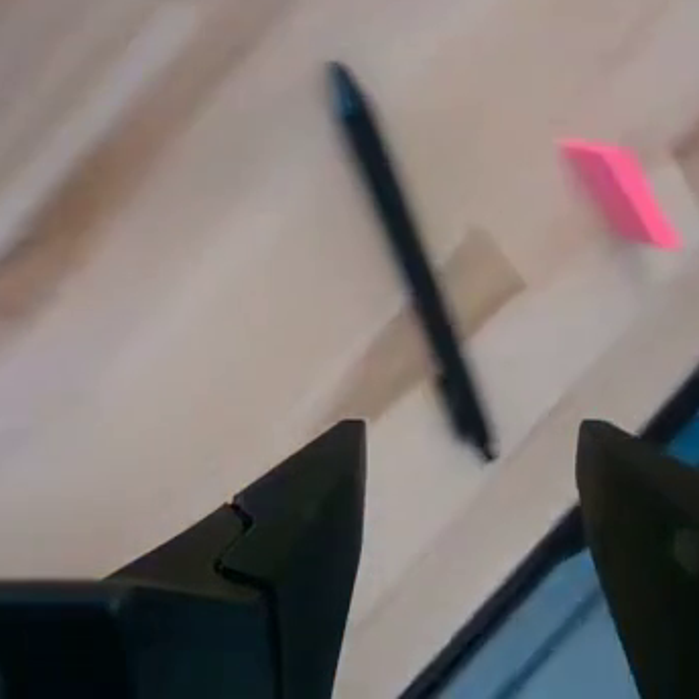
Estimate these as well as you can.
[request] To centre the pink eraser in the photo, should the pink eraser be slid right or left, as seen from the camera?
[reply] left
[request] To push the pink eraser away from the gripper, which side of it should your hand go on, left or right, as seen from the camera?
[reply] left
